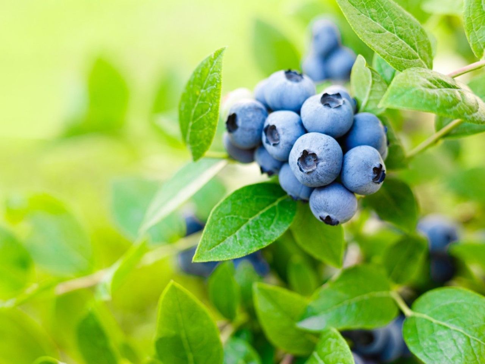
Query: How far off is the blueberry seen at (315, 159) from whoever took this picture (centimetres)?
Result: 19.6 centimetres.
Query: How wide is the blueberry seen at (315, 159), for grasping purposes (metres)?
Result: 0.015 metres.
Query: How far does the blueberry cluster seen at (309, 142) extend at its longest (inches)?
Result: 1.9 inches.
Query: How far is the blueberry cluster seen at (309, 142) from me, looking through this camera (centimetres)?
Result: 19.7 centimetres.
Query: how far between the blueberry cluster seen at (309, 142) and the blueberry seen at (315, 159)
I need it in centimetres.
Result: 0.5 centimetres.
